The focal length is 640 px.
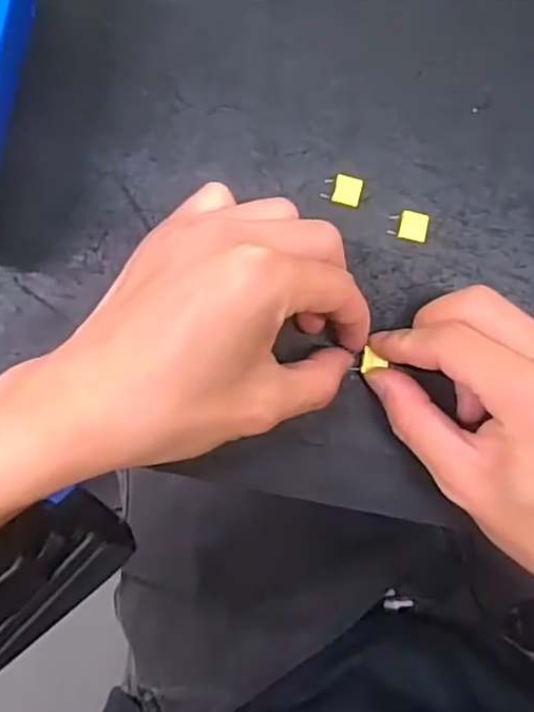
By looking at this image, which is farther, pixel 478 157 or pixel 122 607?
pixel 122 607

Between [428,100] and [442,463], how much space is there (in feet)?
0.567

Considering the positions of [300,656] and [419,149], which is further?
[300,656]

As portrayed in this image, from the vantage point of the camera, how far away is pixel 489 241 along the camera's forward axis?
0.973ft

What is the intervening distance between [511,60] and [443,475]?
0.675ft

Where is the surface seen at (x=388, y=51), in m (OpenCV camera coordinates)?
(0.060, -0.152, 0.295)

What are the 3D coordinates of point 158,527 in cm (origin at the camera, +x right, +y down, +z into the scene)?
(-6.7, 10.7, 44.8)

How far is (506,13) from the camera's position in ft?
0.955

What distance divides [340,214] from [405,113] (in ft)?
0.203

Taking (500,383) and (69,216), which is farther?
(69,216)

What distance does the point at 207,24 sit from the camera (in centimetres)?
29.3

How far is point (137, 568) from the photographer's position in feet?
1.477

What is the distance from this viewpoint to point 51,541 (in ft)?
0.834

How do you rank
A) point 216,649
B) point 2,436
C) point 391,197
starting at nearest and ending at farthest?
point 2,436 → point 391,197 → point 216,649

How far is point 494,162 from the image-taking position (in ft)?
0.970

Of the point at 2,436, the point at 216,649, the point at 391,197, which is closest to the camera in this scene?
the point at 2,436

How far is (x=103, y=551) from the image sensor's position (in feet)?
0.842

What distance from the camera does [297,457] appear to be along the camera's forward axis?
1.009 feet

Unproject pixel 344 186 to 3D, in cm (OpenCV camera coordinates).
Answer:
(3.7, -8.1, 29.2)

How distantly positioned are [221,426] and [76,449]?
49mm

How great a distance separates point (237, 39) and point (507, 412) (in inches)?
8.27

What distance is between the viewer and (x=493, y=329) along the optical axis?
9.97 inches
